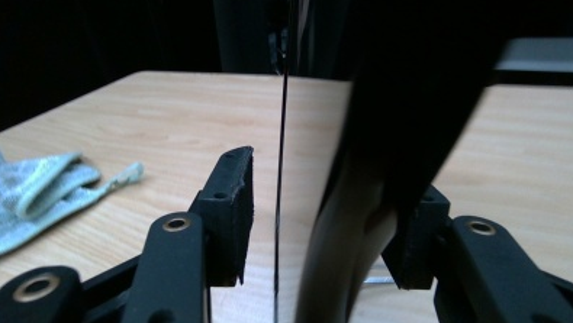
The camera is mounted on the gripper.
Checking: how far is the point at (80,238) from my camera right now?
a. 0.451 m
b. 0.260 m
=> b.
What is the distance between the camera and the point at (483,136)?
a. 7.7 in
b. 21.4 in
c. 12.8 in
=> c.
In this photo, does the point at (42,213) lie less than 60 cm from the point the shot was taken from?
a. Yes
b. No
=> a.
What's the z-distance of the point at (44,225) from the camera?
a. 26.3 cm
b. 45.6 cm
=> a.
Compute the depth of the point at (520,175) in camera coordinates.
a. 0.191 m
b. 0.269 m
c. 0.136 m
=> b.
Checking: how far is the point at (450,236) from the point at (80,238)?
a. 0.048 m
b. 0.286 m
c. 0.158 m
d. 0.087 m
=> b.
